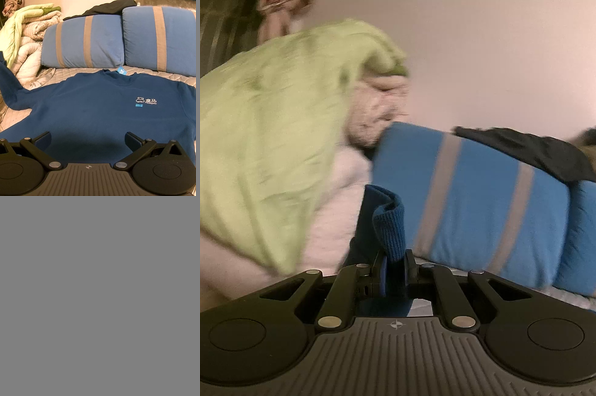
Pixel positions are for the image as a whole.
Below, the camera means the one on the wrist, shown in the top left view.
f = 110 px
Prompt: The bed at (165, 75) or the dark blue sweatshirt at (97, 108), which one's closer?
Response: The dark blue sweatshirt.

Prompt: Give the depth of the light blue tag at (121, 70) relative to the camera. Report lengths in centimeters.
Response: Approximately 43 cm.

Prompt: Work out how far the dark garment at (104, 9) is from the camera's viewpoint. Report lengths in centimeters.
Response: Approximately 48 cm.

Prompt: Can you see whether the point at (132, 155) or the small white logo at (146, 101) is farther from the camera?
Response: The small white logo at (146, 101).

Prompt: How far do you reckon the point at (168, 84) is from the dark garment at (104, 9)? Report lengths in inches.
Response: Approximately 20 in.

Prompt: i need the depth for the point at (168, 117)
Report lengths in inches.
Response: Approximately 9 in.

